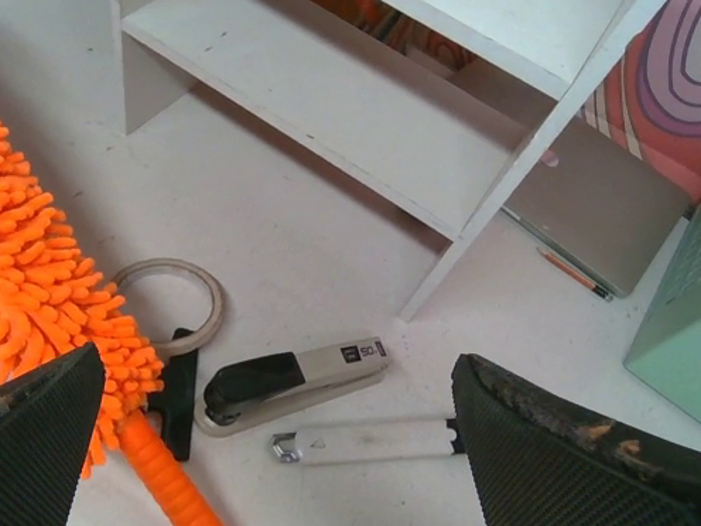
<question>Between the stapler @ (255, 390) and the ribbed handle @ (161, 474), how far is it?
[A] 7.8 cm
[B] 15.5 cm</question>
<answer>A</answer>
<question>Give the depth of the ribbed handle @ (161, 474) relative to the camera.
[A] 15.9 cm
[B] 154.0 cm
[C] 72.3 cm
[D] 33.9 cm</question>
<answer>D</answer>
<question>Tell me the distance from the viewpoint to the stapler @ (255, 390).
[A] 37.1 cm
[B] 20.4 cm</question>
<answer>A</answer>
